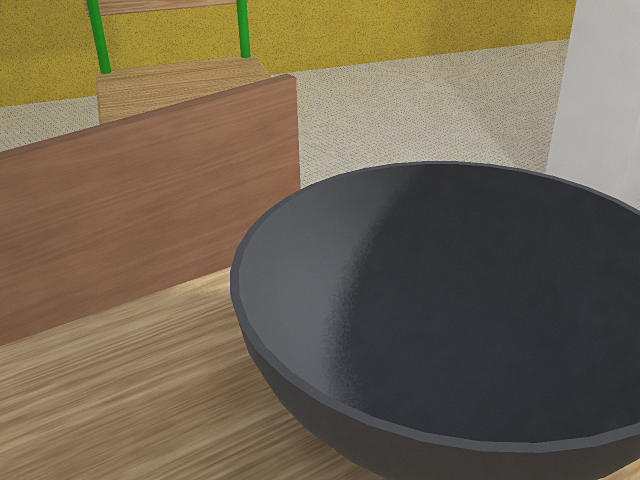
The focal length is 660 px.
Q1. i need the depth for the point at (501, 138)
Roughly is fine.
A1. 2.47 meters.

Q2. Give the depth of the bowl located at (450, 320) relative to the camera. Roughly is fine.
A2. 0.29 meters.

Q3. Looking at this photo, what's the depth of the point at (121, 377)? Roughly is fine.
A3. 0.27 meters.

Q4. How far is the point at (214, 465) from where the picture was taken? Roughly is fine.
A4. 0.23 meters.

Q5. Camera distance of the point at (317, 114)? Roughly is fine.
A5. 2.70 meters.

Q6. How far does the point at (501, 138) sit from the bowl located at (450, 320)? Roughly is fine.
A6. 2.30 meters.

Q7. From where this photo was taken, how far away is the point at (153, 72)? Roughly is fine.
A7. 1.75 meters.

